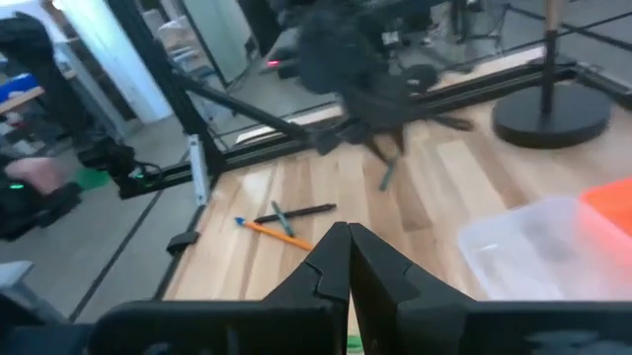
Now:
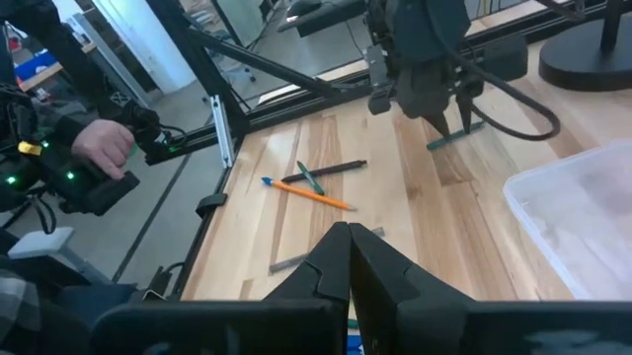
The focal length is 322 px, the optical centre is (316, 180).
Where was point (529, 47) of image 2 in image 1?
[482, 106]
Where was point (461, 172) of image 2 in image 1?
[422, 219]
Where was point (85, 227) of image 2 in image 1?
[44, 259]
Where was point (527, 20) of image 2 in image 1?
[482, 80]
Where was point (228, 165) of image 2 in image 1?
[202, 203]
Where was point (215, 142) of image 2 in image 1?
[190, 180]
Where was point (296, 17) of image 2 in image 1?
[277, 62]
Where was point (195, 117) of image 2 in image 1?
[172, 152]
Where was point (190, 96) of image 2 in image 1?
[169, 128]
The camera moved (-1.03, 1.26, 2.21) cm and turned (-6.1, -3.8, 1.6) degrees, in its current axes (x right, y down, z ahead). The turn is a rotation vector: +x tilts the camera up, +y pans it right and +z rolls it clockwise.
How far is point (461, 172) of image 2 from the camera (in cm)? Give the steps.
Match in image 1: (422, 219)
Lens distortion: small
With the camera's turn undone = (422, 219) rotated by (6.1, 3.8, -1.6) degrees = (446, 182)
Shift in x = 446 − 461 = -15 px
Pixels from centre = 446 − 316 = 130 px
Depth = (focal length × move right − pixels from centre × move ahead) ÷ shift = (322 × (-1.03) − 130 × 2.21) ÷ (-15) = (-331.66 − 287.3) ÷ (-15) = -618.96 ÷ (-15) = 41.3 cm
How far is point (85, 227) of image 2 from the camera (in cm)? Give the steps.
Match in image 1: (44, 259)
Lens distortion: small
With the camera's turn undone = (44, 259) rotated by (6.1, 3.8, -1.6) degrees = (85, 227)
Shift in x = 85 − 85 = 0 px, too small to triangulate
Depth by eye ≈ 271.1 cm
